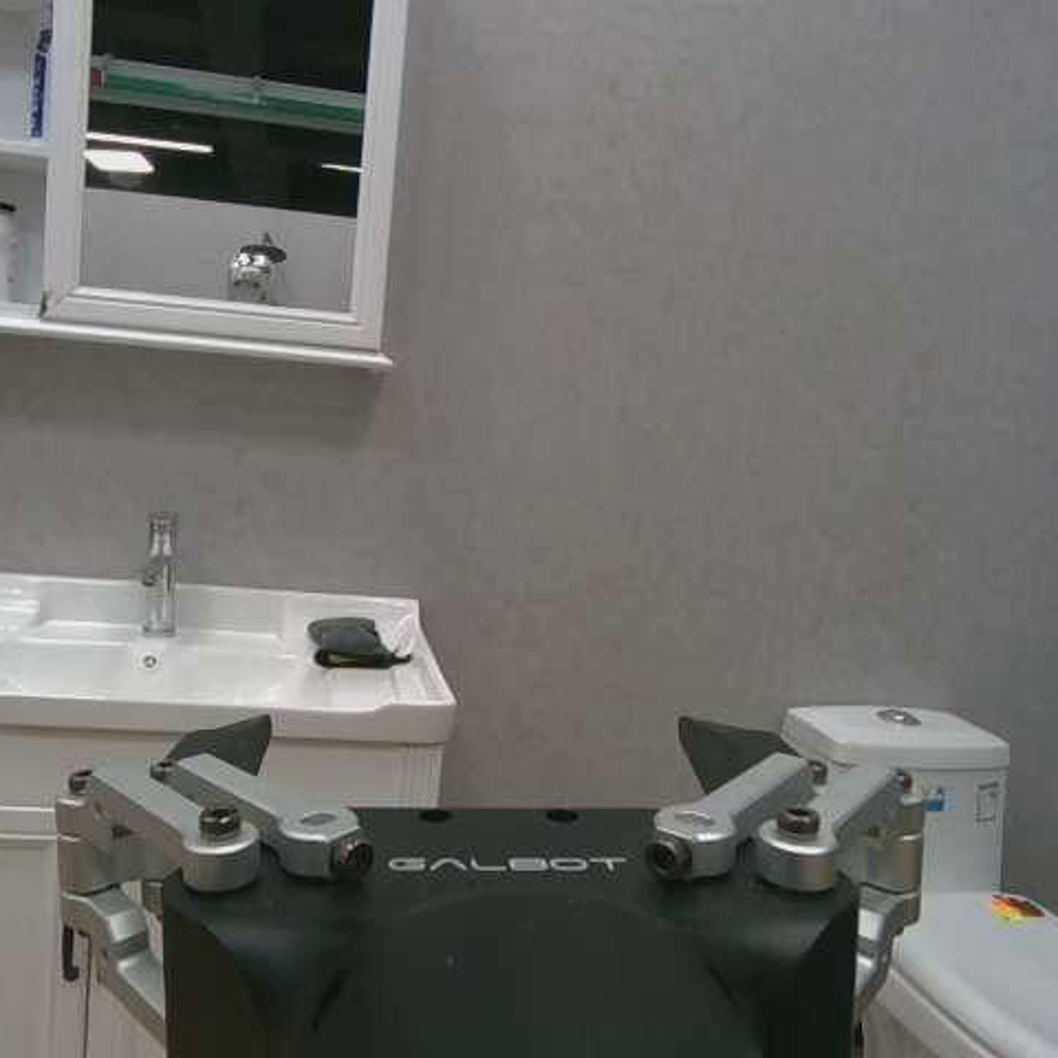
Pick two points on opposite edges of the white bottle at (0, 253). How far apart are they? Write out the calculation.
Physical size ≈ 13.0 cm
Endpoints: (0, 201), (0, 300)
Size in pixels = 300 - 201 = 99 px
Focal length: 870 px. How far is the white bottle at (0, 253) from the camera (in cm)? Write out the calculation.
Depth = focal length * physical size / size in pixels = 870 * 13.0 / 99 = 114.2 cm
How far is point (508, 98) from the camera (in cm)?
121.1
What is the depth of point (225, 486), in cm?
126.0
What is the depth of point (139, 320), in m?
1.137
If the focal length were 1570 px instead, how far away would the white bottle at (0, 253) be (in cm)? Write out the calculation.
Depth = focal length * physical size / size in pixels = 1570 * 13.0 / 99 = 206.2 cm
